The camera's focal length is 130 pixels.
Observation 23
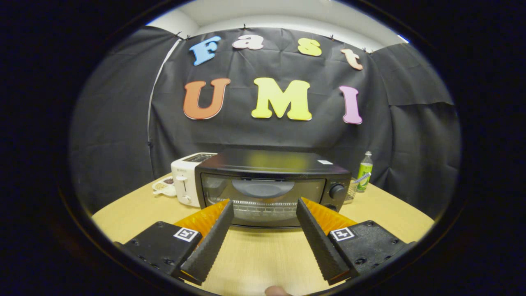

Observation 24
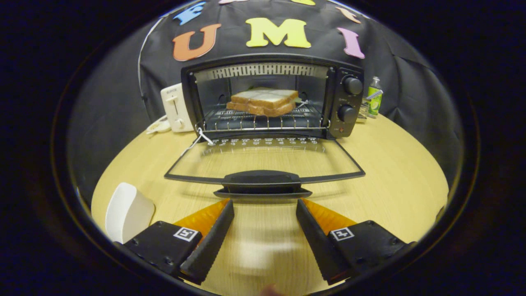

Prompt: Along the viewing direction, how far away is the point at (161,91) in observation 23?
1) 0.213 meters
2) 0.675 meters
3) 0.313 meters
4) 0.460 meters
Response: 2)

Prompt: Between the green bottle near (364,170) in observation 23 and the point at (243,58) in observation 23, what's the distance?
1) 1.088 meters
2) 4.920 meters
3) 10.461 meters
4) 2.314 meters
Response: 1)

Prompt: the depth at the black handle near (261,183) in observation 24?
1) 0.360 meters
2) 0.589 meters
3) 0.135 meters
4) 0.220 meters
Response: 3)

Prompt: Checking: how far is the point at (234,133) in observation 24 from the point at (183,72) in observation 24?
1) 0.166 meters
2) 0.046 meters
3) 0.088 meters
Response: 1)

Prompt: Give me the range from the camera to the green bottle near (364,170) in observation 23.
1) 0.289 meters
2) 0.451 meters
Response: 2)

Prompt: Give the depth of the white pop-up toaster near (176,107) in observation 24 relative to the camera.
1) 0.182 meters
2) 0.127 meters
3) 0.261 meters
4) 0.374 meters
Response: 3)

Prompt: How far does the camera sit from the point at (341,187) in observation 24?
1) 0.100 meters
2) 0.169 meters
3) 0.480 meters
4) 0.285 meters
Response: 2)

